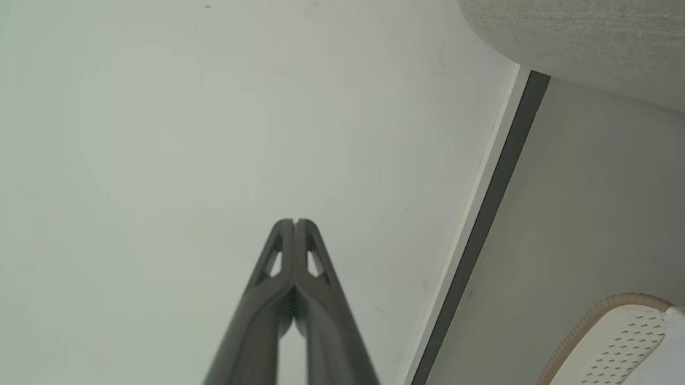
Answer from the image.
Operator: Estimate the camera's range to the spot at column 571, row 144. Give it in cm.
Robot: Roughly 63.4 centimetres.
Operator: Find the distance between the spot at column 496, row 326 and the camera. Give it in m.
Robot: Maybe 0.774 metres.
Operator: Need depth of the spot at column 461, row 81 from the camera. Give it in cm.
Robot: The depth is 66.1 centimetres.
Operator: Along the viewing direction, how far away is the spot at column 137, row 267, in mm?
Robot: Around 707 millimetres.
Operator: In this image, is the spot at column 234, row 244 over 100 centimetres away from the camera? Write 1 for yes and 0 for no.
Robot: 0
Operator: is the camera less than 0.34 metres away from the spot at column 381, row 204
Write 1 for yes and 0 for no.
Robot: 0
